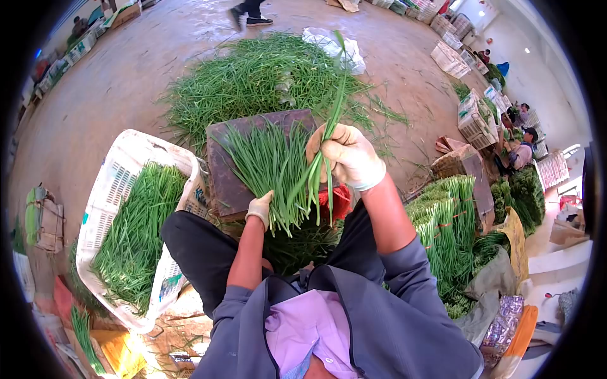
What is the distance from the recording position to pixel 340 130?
26.5 centimetres

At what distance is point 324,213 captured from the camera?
0.90 meters

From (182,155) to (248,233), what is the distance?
344mm

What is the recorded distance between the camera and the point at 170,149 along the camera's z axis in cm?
53.7

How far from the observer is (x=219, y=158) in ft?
2.13

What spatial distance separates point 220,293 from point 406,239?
45.2 centimetres

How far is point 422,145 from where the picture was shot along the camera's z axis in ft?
4.08

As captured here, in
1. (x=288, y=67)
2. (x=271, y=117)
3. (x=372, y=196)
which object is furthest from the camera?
(x=288, y=67)

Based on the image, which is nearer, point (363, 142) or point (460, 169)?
point (363, 142)

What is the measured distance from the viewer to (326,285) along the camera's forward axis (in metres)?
0.37

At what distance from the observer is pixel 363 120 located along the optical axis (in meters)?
1.16

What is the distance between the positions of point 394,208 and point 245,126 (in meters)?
0.61

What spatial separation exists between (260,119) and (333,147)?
563mm

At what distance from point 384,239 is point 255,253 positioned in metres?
0.32

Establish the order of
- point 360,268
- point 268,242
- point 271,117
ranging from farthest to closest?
point 268,242
point 271,117
point 360,268

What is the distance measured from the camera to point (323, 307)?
33.2 cm

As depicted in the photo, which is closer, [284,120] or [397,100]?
[284,120]

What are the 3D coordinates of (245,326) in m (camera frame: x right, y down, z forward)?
(-0.089, 0.216, 0.243)

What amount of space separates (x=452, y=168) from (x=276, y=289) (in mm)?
1278

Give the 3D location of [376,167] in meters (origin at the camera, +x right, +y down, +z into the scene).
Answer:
(0.116, -0.036, 0.285)

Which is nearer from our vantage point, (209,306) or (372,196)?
(372,196)

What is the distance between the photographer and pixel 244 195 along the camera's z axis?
624 mm

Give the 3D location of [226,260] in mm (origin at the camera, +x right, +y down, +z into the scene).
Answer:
(-196, 181, 458)
